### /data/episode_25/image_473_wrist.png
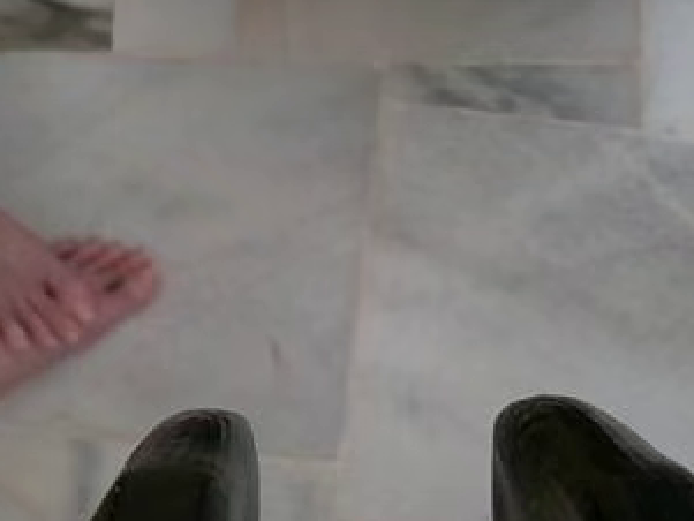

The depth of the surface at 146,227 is 30 inches.
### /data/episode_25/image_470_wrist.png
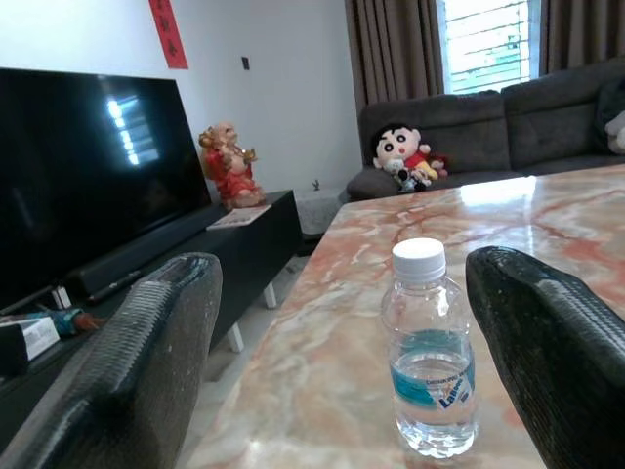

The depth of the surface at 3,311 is 38 inches.
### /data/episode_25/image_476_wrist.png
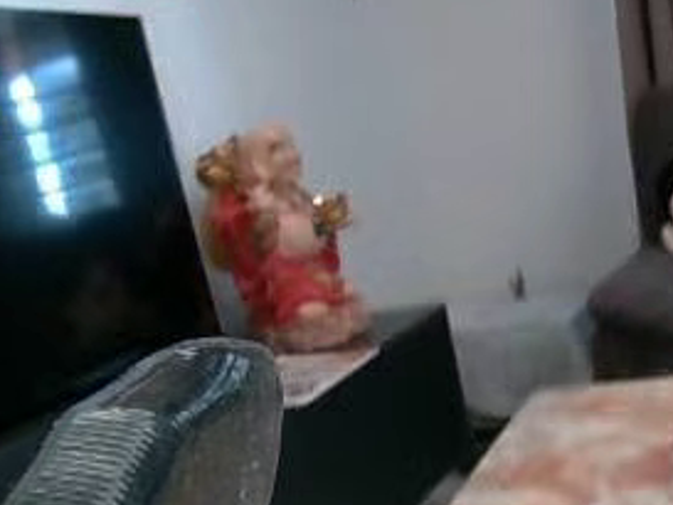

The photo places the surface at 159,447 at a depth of 3 inches.
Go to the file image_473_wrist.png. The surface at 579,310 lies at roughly 26 inches from the camera.
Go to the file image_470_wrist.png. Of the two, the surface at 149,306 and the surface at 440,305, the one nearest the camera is the surface at 149,306.
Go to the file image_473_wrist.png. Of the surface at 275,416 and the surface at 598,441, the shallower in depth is the surface at 598,441.
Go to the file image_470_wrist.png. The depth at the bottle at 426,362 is 9 inches.
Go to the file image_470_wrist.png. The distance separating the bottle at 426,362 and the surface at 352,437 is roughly 4 inches.
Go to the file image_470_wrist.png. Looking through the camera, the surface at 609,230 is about 19 inches away.
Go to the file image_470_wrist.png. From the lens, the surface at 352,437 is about 11 inches away.
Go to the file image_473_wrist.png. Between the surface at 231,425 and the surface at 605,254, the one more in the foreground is the surface at 231,425.
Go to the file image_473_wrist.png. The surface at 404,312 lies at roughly 27 inches from the camera.
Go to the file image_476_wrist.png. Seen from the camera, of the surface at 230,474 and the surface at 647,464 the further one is the surface at 647,464.
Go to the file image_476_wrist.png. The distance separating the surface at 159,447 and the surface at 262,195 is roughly 67 inches.
